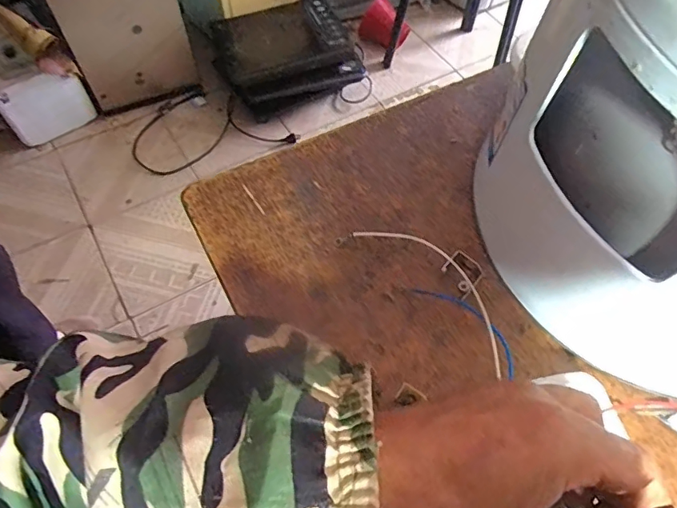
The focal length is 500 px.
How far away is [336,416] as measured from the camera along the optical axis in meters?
0.22

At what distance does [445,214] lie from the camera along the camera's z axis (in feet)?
1.17

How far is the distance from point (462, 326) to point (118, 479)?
0.677ft

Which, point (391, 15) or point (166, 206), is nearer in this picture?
point (166, 206)

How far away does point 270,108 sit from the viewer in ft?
4.27

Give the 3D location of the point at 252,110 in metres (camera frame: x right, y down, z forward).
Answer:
(-0.223, -0.373, 1.285)

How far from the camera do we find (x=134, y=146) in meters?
1.19

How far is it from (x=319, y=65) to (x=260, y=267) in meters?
1.11

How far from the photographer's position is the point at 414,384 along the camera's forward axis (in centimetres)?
29.7

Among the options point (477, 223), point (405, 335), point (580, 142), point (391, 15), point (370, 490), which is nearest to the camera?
point (370, 490)

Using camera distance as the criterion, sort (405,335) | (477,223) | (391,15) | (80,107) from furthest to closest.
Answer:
(391,15) → (80,107) → (477,223) → (405,335)

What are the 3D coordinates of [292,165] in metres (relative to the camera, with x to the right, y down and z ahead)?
(-0.033, -0.064, 0.359)

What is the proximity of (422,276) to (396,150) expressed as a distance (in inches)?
4.06

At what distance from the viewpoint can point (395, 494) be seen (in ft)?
0.66

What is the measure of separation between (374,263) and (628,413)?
0.17 meters

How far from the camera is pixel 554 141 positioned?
0.825ft

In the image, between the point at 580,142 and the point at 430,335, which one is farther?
the point at 430,335

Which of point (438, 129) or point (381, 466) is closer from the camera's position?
point (381, 466)

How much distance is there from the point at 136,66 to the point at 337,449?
1168mm

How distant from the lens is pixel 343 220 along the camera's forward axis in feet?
1.13

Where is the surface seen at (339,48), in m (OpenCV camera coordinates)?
(0.003, -0.542, 1.309)

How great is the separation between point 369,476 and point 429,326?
13.0 centimetres

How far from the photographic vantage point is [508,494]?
19.4cm
